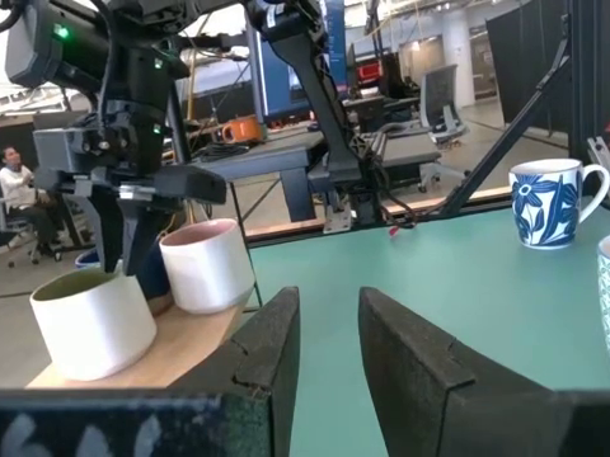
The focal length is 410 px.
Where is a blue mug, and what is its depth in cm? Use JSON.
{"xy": [547, 179], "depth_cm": 50.9}
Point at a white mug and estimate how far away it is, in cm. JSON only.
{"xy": [207, 264], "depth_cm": 45.5}
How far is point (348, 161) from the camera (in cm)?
69.0
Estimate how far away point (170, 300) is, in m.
0.521
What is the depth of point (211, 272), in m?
0.459
